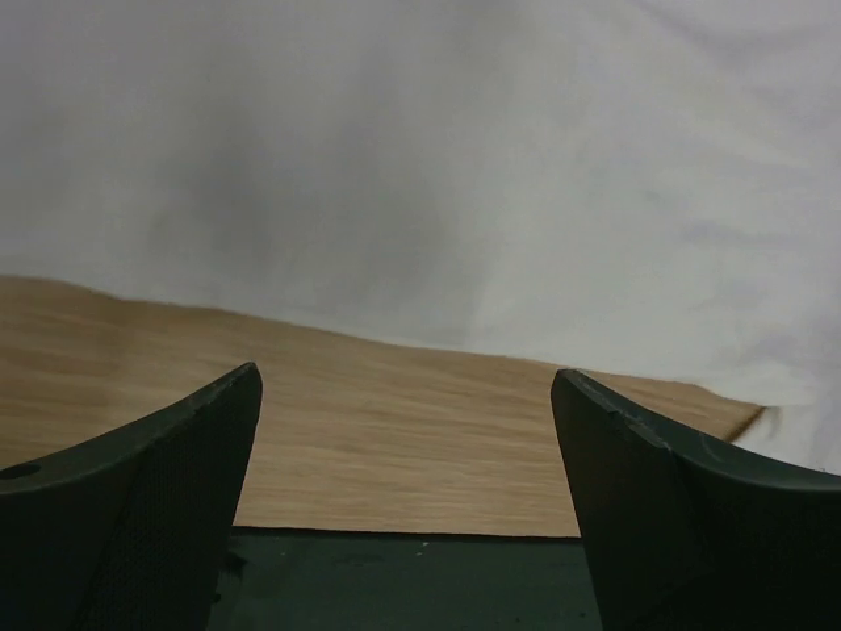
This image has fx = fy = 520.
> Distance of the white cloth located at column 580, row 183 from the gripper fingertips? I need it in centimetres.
10.2 centimetres
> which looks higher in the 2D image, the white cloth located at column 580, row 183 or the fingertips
the white cloth located at column 580, row 183
